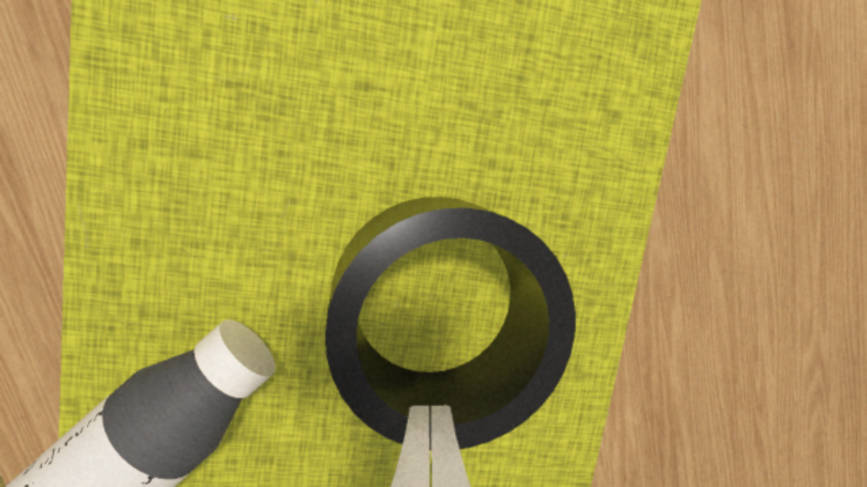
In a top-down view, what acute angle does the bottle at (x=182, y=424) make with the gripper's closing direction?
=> 40 degrees
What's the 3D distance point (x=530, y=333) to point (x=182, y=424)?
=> 14.2 centimetres
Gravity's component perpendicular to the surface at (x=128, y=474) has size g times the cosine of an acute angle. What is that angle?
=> 5 degrees
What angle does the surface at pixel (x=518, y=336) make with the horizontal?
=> 90 degrees
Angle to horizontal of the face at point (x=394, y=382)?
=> 90 degrees
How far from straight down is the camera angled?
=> 14 degrees
